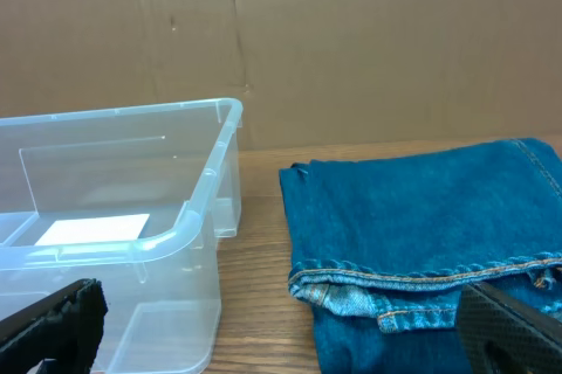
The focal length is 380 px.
end effector tip to the denim at [415, 226] distance: 10.7 inches
